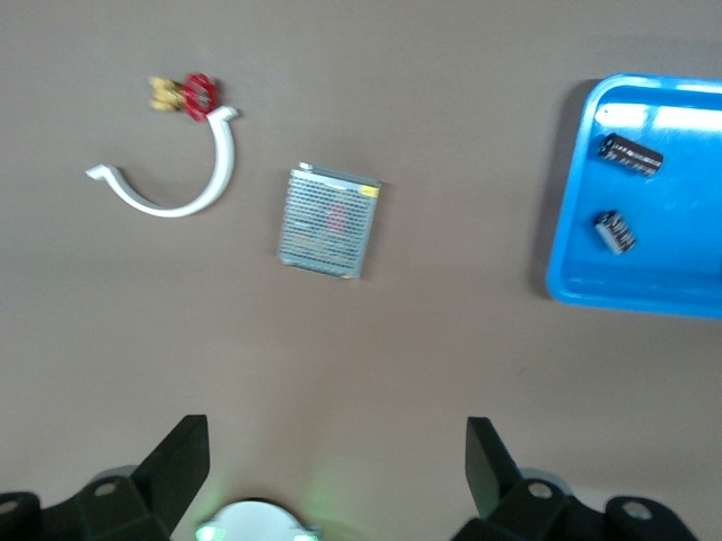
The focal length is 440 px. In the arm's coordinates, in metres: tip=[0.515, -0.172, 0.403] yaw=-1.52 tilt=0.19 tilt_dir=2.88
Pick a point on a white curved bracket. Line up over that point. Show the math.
White curved bracket: at (219, 117)
Spot straight below the gripper: (374, 239)
Offset right in the image ≈ -0.176 m
Offset up in the image ≈ 0.150 m
Image right, in the arm's axes = (cos(yaw), sin(yaw)) = (cos(-1.52), sin(-1.52)) = (0.051, -0.999)
Image up, in the arm's axes = (-sin(yaw), cos(yaw)) = (0.999, 0.051)
Move = offset right · image right + offset up · image up = -0.176 · (0.051, -0.999) + 0.150 · (0.999, 0.051) = (0.141, 0.183) m
New position = tip + move = (0.515, -0.172) + (0.141, 0.183) = (0.656, 0.011) m
Distance to move = √(0.141² + 0.183²) = 0.231 m
Lined up already (within 0.02 m)? 0.231 ≥ 0.02, so no
